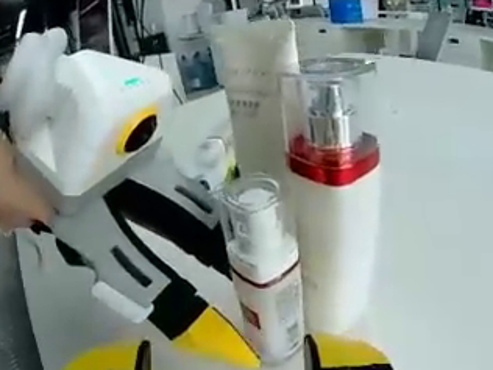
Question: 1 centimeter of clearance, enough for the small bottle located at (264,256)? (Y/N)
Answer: N

